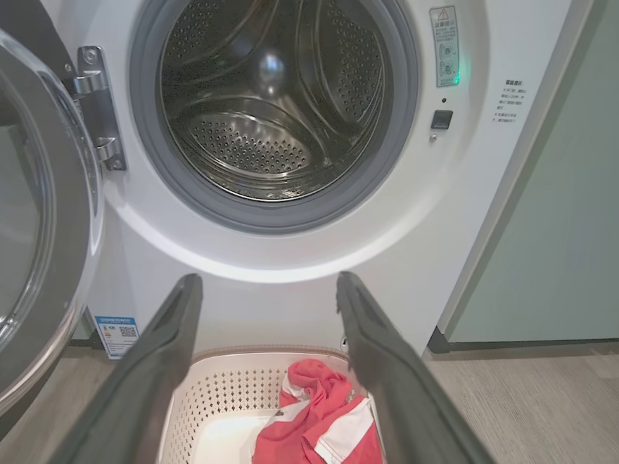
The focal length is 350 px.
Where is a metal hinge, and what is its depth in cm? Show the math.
Position in the image: (91, 92)
Edge pixels: (81, 46), (108, 169)
Apparent span = √((108 - 81)² + (169 - 46)²) = 126 px
Real span ≈ 14.1 cm
Depth = focal length × real span / apparent span = 350 × 14.1 / 126 = 39.2 cm
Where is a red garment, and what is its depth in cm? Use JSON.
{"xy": [316, 458], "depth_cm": 43.5}
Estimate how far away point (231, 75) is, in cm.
77.1
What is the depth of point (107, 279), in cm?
54.0
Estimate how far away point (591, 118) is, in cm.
40.8
